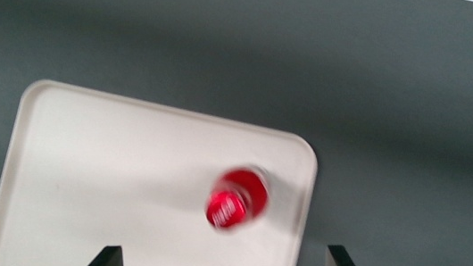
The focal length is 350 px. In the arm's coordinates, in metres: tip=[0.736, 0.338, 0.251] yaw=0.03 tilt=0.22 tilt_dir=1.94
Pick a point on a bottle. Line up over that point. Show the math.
Bottle: pixel (239, 194)
Going straight down, the gripper lands at: (241, 213)
Offset right in the picture ≈ -0.002 m
Offset up in the picture ≈ 0.015 m
Picture right, in the arm's axes = (cos(yaw), sin(yaw)) = (cos(0.03), sin(0.03)) = (1.000, 0.030)
Picture up, in the arm's axes = (-sin(yaw), cos(yaw)) = (-0.030, 1.000)
Move = offset right × picture right + offset up × picture up = -0.002 × (1.000, 0.030) + 0.015 × (-0.030, 1.000) = (-0.002, 0.015) m
New position = tip + move = (0.736, 0.338) + (-0.002, 0.015) = (0.734, 0.353) m
Length of the move = √((-0.002)² + 0.015²) = 0.015 m
Lined up already (within 0.02 m)? 0.015 < 0.02, so yes
